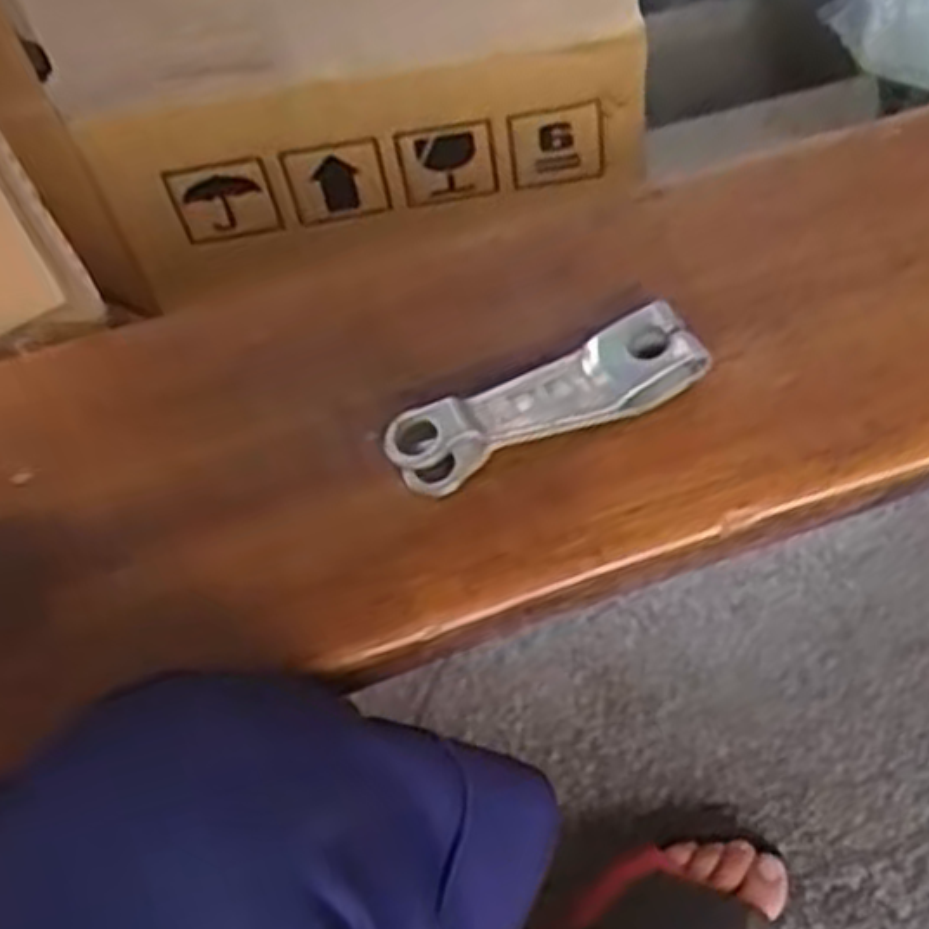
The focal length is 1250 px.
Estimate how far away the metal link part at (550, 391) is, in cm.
37.5
